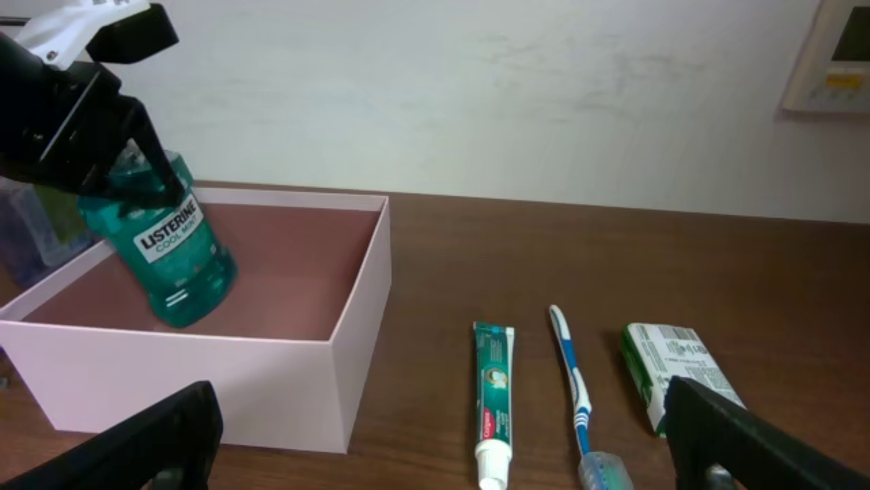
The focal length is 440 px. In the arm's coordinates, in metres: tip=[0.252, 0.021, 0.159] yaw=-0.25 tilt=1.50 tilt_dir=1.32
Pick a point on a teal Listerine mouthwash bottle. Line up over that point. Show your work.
Teal Listerine mouthwash bottle: pixel (163, 238)
Where the gripper would land: below the image
Error right in the image ≈ -0.200 m
Error up in the image ≈ 0.220 m
Image right, in the arm's axes = (cos(yaw), sin(yaw)) = (cos(-0.25), sin(-0.25)) = (0.969, -0.247)
Image up, in the arm's axes = (-sin(yaw), cos(yaw)) = (0.247, 0.969)
Move = error right · image right + error up · image up = -0.200 · (0.969, -0.247) + 0.220 · (0.247, 0.969) = (-0.139, 0.263) m
New position = tip + move = (0.252, 0.021) + (-0.139, 0.263) = (0.113, 0.284) m
Length of the move = √((-0.139)² + 0.263²) = 0.297 m
Lined up before moving (within 0.02 m)? 0.297 ≥ 0.02, so no
